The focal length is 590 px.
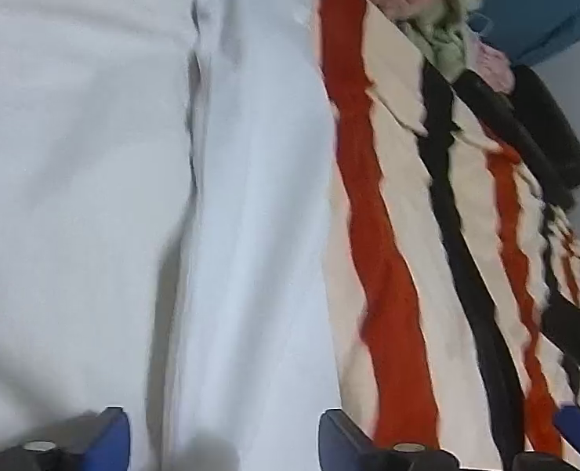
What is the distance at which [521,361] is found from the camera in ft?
1.966

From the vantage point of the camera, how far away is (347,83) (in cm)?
56.7

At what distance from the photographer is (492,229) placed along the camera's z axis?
2.424ft

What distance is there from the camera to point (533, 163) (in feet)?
4.956

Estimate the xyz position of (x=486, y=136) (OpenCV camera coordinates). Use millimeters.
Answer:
(309, -157, 875)

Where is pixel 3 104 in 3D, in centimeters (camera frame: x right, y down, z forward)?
(-11.4, -5.5, 21.3)

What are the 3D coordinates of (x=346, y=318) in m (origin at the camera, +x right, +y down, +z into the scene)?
(0.034, 0.050, 0.351)

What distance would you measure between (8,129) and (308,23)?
39.5cm

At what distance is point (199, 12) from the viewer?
1.170 feet

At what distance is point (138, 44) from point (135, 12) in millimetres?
26

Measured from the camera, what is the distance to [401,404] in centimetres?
35.6

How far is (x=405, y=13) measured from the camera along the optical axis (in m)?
1.324

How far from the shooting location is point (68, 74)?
24.5 cm

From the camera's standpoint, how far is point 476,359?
49.1 centimetres

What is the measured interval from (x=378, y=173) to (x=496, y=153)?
1.436 ft
